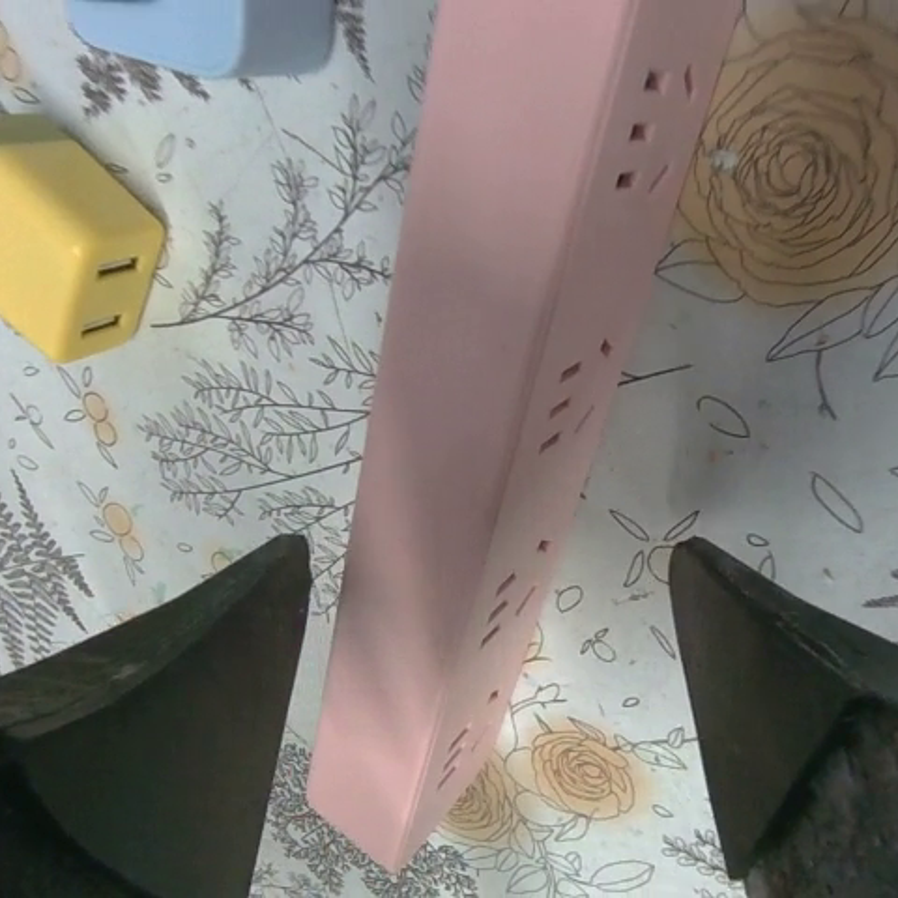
- Cropping in from just one edge, from which edge, bottom or top, would the yellow plug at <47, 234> survive longer than the light blue power strip at <214, 38>?
- Top.
- Scanning the photo bottom row first and moving up, which gets encountered earlier, the yellow plug or the light blue power strip at <214, 38>?
- The yellow plug.
- If a hand at the photo's centre retreats from the yellow plug, does it go left or right?
- Right.
- Is it correct to say that the pink power strip at <565, 79> sits nearer to the camera than the yellow plug?
- Yes.
- Which way should the gripper drift, right or left, to steer clear of the yellow plug?
- Right.
- If paper is unrolled rightward across the image from beyond both, which of the pink power strip at <565, 79> or the light blue power strip at <214, 38> vanishes under it second?
- The pink power strip.
